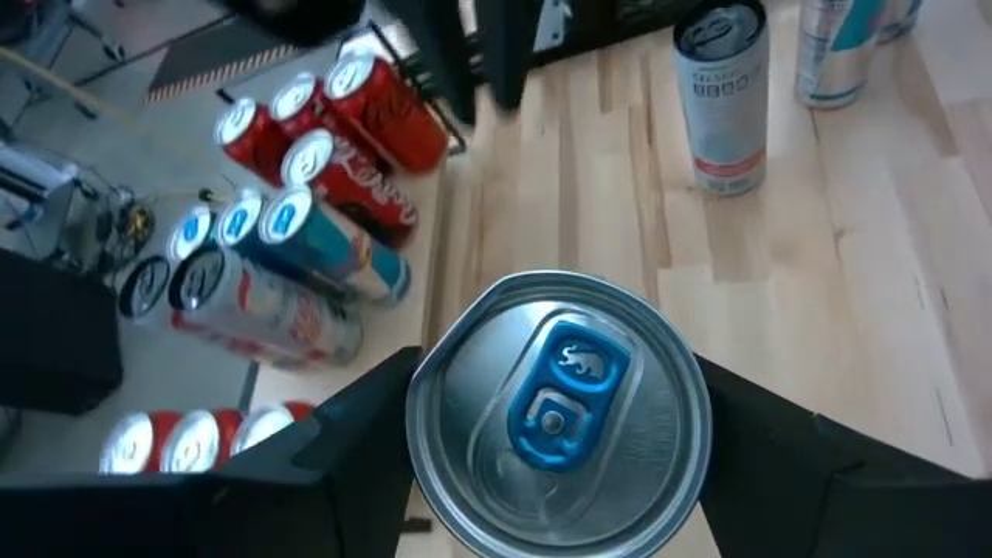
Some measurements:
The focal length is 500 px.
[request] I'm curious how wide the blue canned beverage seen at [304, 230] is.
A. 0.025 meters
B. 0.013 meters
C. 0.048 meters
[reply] C
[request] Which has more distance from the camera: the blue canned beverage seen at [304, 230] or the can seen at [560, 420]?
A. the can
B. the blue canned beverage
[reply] B
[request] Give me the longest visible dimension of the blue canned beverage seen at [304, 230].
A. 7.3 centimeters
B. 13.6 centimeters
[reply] B
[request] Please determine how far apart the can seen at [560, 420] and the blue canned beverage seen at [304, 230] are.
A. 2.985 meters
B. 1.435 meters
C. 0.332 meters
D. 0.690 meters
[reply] C
